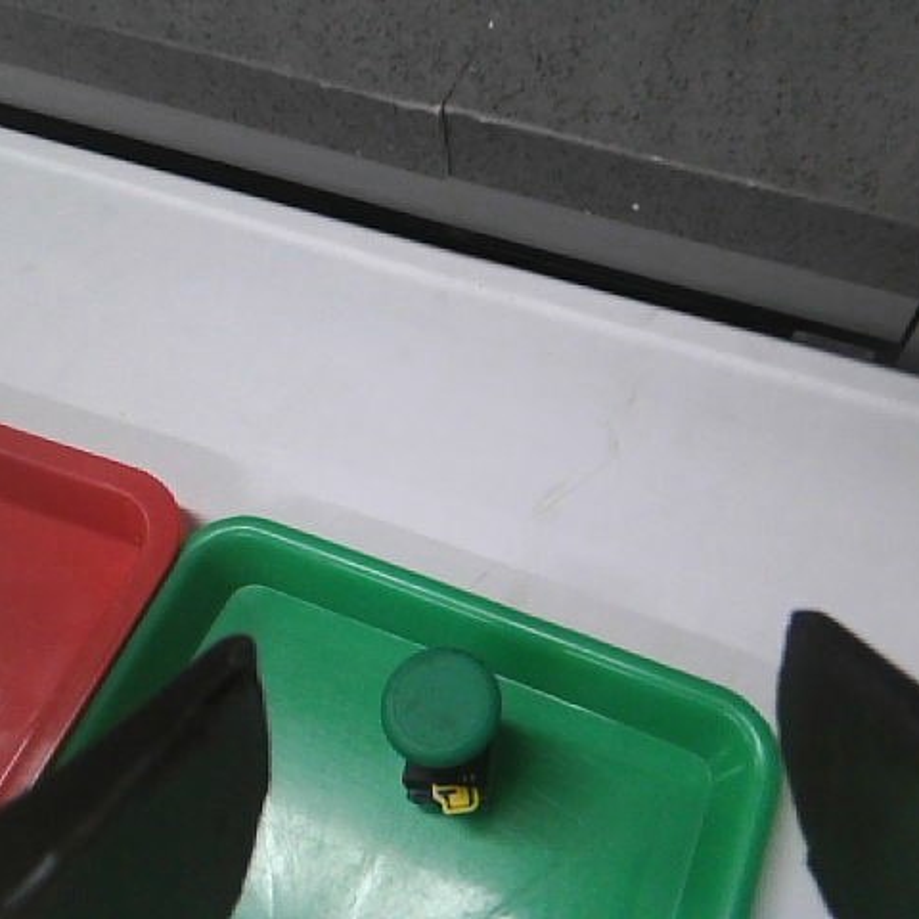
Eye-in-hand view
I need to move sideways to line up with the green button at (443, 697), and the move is 2.6 cm left.
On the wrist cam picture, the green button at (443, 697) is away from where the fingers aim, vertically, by 11.2 cm down.
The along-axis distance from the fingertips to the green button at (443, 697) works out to 15.4 cm.
